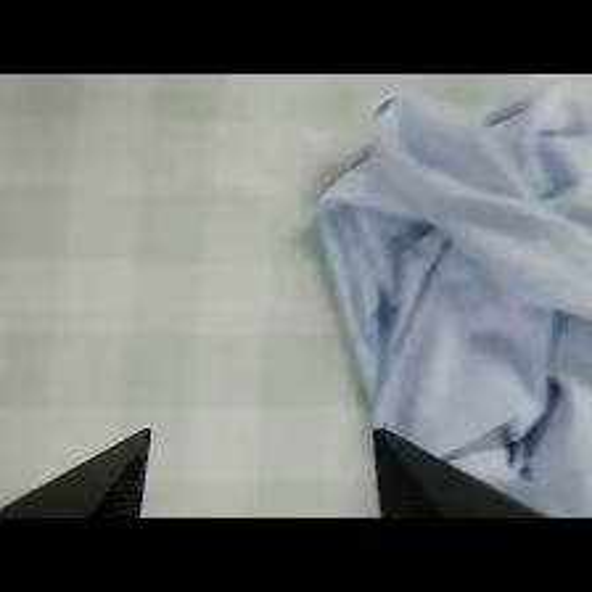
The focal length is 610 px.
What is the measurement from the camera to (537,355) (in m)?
0.347

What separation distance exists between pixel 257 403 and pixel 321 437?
0.040 meters

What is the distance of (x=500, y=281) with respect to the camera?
34.9 cm

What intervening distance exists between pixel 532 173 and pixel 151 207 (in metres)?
0.223

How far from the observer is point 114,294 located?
13.36 inches

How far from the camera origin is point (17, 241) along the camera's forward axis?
33.9 cm

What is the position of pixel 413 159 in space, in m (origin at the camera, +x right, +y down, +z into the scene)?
(0.091, -0.099, 0.352)

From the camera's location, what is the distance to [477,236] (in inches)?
13.77

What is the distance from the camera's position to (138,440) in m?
0.182

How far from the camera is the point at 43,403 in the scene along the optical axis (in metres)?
0.331

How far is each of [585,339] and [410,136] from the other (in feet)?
0.508

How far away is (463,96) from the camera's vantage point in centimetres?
36.3

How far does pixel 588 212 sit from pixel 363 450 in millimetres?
191

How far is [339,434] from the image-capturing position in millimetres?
339

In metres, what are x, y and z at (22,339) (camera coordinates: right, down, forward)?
(-0.129, 0.005, 0.334)

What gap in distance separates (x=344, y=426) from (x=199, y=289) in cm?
11.3

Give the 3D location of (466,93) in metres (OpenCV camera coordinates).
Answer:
(0.125, -0.141, 0.364)

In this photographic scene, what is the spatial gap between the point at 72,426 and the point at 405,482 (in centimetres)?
21.7
